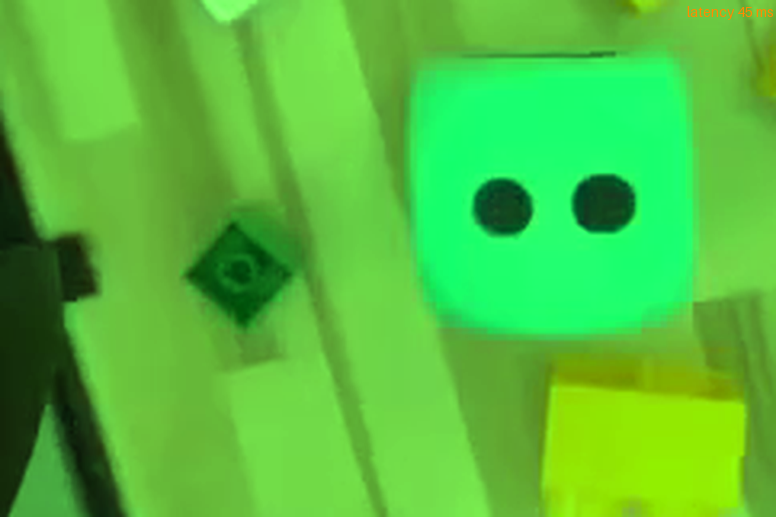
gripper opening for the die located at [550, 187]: 0.079 m
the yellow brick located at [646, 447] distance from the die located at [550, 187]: 0.111 m
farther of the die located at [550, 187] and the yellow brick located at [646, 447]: the yellow brick
